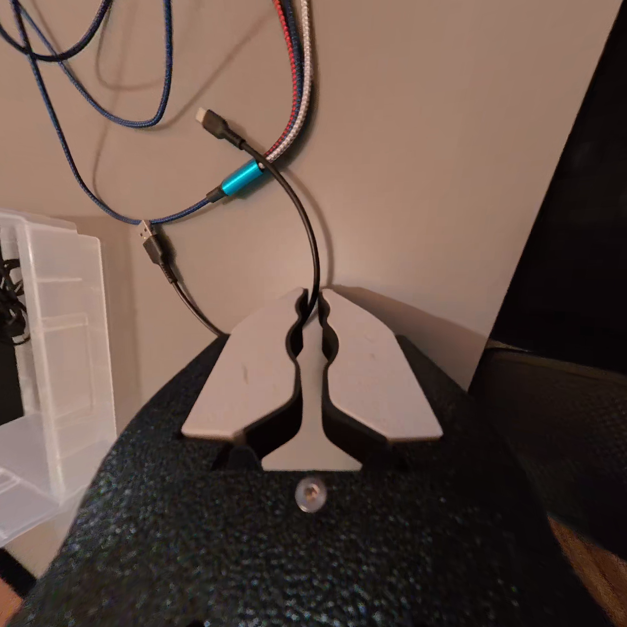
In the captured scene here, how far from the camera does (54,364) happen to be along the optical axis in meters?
0.18

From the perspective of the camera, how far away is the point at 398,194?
0.13 metres

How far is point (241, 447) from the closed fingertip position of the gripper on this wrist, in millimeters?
94

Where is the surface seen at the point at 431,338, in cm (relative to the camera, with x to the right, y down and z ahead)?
(6.2, 1.3, 13.7)

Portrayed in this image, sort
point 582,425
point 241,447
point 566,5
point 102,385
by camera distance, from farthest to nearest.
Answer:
point 102,385 → point 582,425 → point 566,5 → point 241,447

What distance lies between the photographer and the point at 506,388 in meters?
0.14

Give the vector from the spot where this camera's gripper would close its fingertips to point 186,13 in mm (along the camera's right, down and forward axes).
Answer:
(-75, -167, 12)

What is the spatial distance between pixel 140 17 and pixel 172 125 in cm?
6.7

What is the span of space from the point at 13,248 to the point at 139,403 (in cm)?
19.2

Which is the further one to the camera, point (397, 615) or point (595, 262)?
point (595, 262)

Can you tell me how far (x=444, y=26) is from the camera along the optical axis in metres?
0.12

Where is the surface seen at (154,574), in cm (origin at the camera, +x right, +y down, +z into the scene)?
(-2.4, 4.0, 4.0)

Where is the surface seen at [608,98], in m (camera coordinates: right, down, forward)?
(0.120, -0.087, 0.107)

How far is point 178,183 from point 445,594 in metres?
0.22

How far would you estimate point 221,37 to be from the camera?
15.0 centimetres

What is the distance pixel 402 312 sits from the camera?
0.14 metres

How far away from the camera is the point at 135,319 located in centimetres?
21.1

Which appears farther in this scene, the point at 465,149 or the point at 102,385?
the point at 102,385

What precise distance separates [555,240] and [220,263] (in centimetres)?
18.2

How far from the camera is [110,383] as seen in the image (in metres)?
0.23

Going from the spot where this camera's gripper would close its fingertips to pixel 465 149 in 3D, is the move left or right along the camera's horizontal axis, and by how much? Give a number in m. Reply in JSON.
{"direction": "right", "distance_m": 0.070}

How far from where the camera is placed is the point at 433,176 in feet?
0.41

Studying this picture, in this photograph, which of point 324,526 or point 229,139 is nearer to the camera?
point 324,526

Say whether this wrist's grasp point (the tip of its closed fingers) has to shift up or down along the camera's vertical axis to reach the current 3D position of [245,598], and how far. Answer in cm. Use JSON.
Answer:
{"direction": "down", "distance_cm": 5.2}

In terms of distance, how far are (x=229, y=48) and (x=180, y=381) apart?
186mm

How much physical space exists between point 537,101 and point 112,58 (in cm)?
25.4

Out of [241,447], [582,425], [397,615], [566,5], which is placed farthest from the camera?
[582,425]
